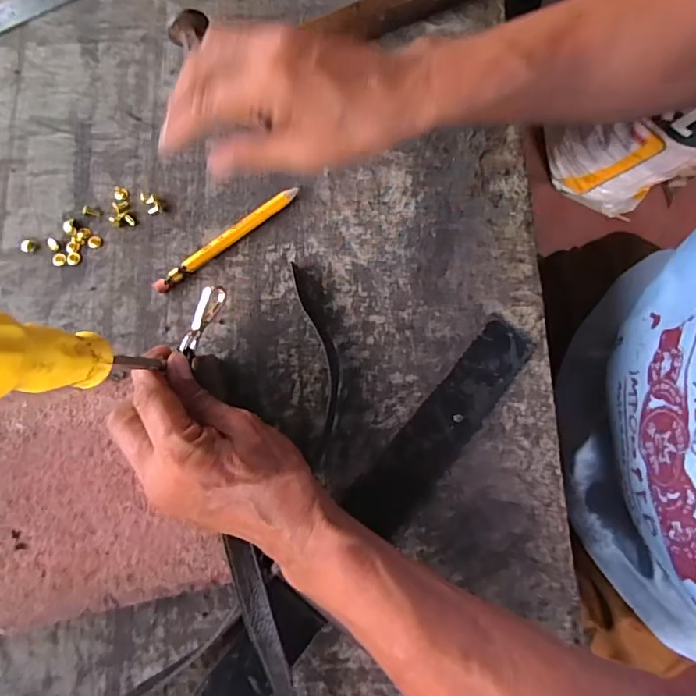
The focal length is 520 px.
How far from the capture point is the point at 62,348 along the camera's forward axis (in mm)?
183

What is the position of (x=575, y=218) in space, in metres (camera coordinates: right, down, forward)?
(0.612, -0.354, 1.398)

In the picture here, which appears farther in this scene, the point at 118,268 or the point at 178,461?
the point at 118,268

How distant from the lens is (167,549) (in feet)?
1.042

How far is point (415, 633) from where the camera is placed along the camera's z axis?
259 millimetres

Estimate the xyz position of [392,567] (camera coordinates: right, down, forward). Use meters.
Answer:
(0.022, 0.111, 0.274)

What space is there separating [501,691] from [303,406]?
0.186 m

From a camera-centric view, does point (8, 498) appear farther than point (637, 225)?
No

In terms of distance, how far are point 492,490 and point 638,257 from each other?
12.65 inches

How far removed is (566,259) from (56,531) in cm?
52.3

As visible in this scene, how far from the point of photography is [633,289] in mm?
502

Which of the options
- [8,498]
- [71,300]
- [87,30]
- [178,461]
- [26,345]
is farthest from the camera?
[87,30]

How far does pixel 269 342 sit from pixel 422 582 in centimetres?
17.5

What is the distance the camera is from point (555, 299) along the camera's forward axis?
52.0 cm

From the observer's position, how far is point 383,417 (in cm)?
35.3

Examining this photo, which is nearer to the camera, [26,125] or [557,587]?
[557,587]

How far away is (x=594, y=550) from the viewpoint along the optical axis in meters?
0.460

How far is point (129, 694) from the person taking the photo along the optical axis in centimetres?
31.8

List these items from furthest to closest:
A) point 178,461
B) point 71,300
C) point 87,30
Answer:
1. point 87,30
2. point 71,300
3. point 178,461

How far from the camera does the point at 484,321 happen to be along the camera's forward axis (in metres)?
0.362

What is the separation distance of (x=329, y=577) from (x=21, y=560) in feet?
0.621

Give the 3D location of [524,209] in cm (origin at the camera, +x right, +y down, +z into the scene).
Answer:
(12.9, -10.2, 37.9)

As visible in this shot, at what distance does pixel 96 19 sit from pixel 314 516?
42.0 cm
